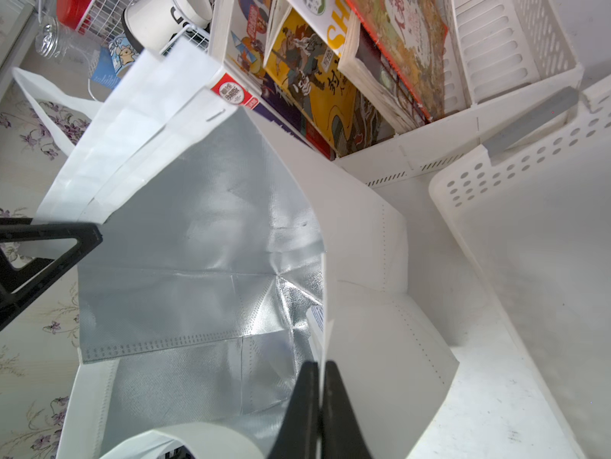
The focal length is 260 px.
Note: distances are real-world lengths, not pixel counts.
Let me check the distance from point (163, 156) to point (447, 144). 30.5 centimeters
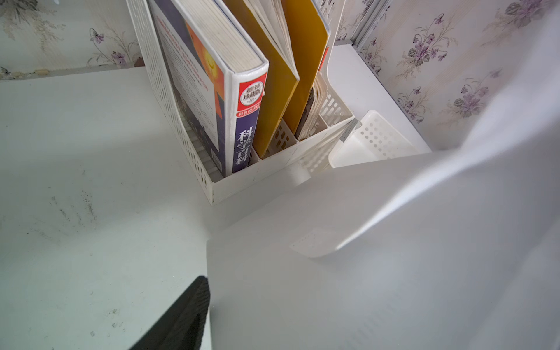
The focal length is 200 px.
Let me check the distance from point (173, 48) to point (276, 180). 25.8 centimeters
